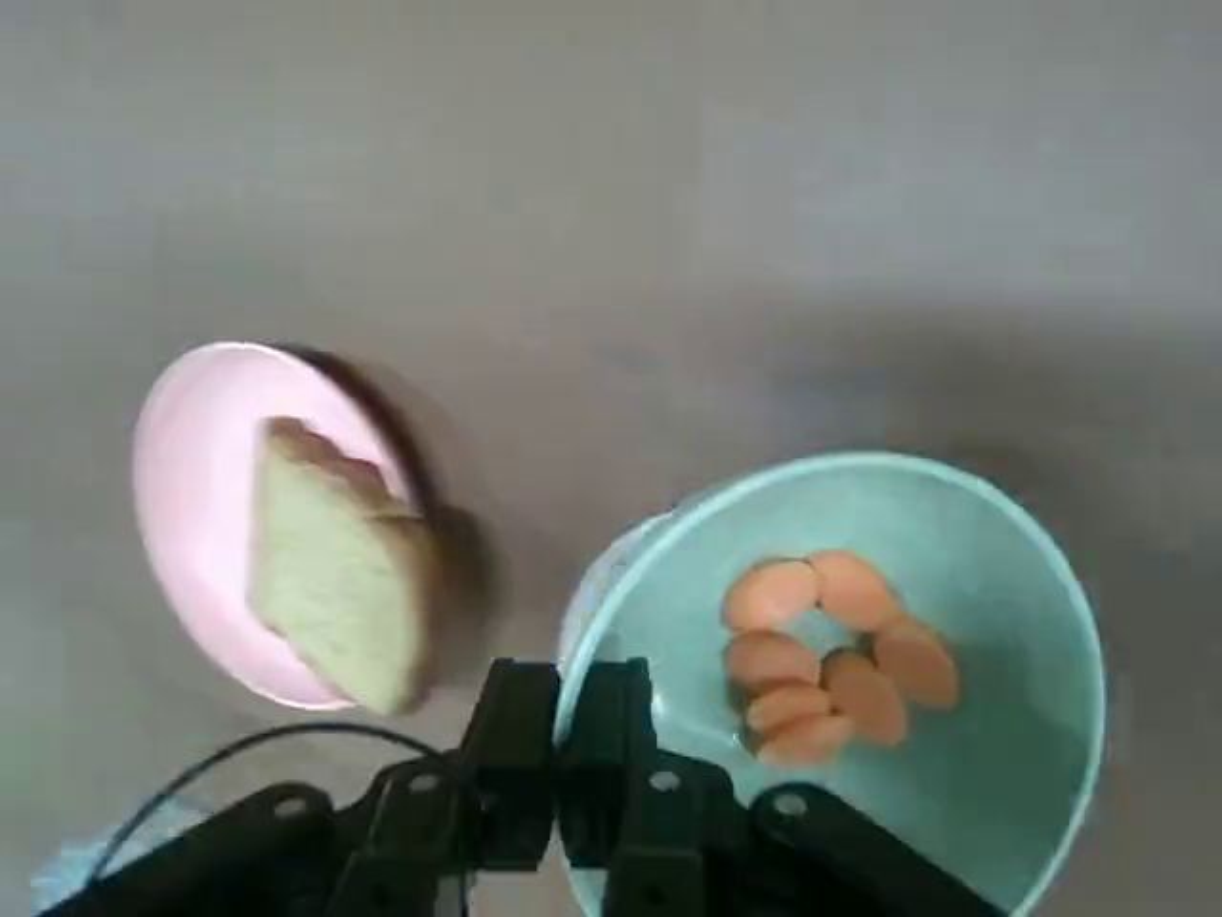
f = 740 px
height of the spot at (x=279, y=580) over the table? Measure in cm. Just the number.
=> 3.1
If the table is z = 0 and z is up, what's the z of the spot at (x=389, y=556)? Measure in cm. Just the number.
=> 4.9
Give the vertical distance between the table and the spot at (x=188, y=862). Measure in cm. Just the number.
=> 23.6
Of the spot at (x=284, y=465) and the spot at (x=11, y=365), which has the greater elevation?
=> spot at (x=284, y=465)
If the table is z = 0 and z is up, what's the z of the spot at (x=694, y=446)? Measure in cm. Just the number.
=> 0.0
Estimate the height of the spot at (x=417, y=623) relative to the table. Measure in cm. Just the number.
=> 5.0
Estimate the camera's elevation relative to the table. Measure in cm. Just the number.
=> 28.1
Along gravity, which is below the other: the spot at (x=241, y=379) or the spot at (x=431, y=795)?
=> spot at (x=241, y=379)
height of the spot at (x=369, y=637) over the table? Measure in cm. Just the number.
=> 4.7
